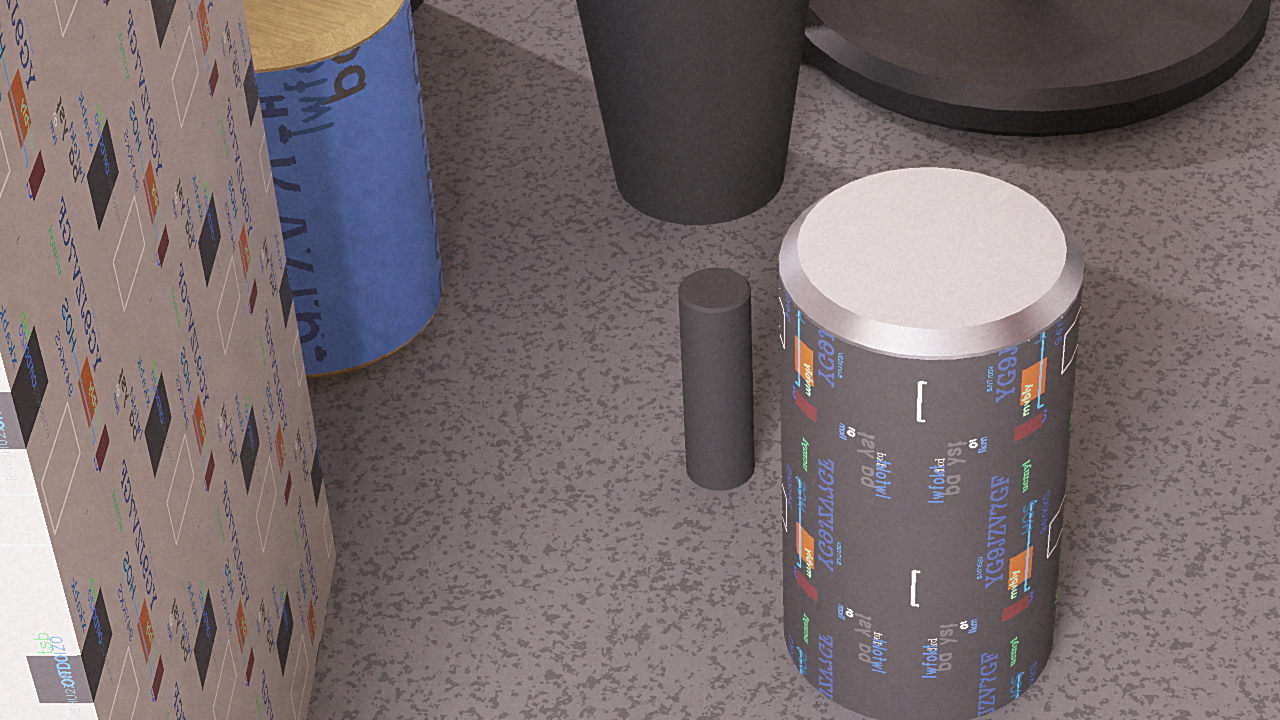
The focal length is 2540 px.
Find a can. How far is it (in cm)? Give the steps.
Position in the image: (925, 440)
Endpoints: (781, 443), (1069, 443)
Apparent size = 1069 - 781 = 288 px
Real size ≈ 6.4 cm
Distance = focal length × real size / apparent size = 2540 × 6.4 / 288 = 56.4 cm
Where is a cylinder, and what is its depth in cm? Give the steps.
Position in the image: (717, 377)
Endpoints: (682, 380), (752, 378)
Apparent size = √((752 - 682)² + (380 - 378)²) = 70 px
Real size ≈ 1.8 cm
Distance = focal length × real size / apparent size = 2540 × 1.8 / 70 = 65.3 cm
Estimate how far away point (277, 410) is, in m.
0.585
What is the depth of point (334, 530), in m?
0.667
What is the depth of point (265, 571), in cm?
56.9
